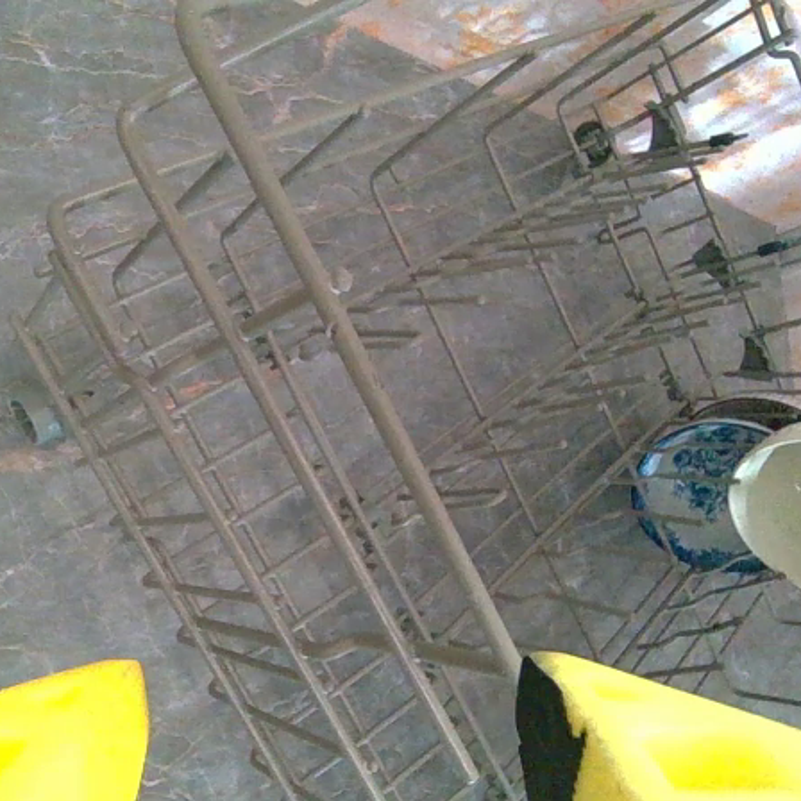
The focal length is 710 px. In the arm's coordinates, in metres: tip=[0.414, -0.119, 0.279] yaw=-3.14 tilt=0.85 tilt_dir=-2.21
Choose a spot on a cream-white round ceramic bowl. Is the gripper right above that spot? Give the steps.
Cream-white round ceramic bowl: at (789, 469)
Spot straight below the gripper: (4, 609)
Error right in the picture ≈ 0.396 m
Error up in the picture ≈ 0.069 m
Picture right, in the arm's axes = (cos(yaw), sin(yaw)) = (cos(-3.14), sin(-3.14)) = (-1.000, -0.002)
Picture up, in the arm's axes = (-sin(yaw), cos(yaw)) = (0.002, -1.000)
Move = error right × picture right + error up × picture up = 0.396 × (-1.000, -0.002) + 0.069 × (0.002, -1.000) = (-0.396, -0.070) m
Goal = tip + move = (0.414, -0.119) + (-0.396, -0.070) = (0.018, -0.189) m
Distance to move = √((-0.396)² + (-0.070)²) = 0.402 m
Lined up (within 0.02 m)? 0.402 ≥ 0.02, so no
